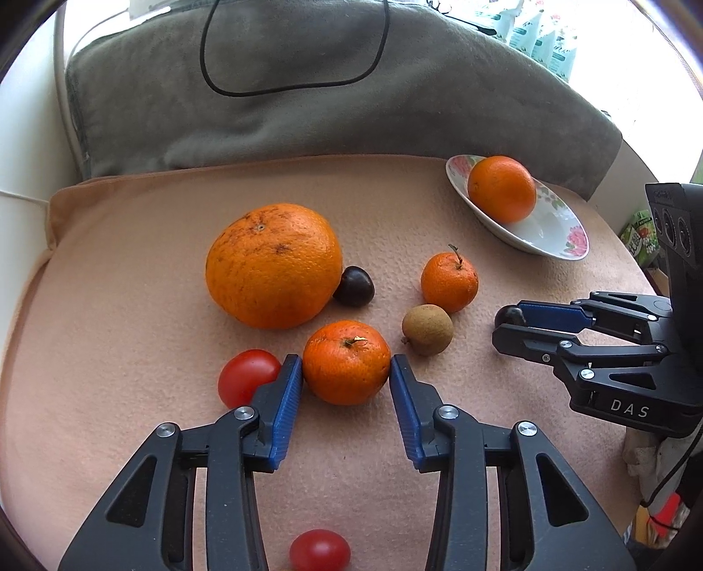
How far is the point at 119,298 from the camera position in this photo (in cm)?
13.9

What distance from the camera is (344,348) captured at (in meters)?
0.108

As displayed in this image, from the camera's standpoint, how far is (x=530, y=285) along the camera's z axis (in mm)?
189

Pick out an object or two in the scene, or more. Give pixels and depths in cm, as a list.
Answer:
- red tomato [246, 376]: 10.5 cm
- small tangerine [346, 363]: 10.4 cm

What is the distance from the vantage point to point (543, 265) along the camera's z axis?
8.23 inches

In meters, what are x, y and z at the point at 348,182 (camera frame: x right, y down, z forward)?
(0.001, -0.104, 0.241)

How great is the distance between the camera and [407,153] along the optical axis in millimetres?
265

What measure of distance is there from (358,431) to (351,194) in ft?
0.625

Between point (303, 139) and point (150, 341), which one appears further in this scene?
point (303, 139)

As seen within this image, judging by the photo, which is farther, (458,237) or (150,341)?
(458,237)

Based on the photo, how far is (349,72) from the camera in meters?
0.184

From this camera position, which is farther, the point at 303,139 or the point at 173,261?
the point at 303,139

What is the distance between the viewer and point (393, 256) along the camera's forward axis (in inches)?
7.45

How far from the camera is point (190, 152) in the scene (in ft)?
0.703

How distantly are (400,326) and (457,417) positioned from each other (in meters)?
0.085

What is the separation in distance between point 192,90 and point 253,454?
0.279 metres

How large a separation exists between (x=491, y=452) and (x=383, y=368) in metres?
0.058

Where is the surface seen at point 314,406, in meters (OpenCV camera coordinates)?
(-0.015, 0.055, 0.121)
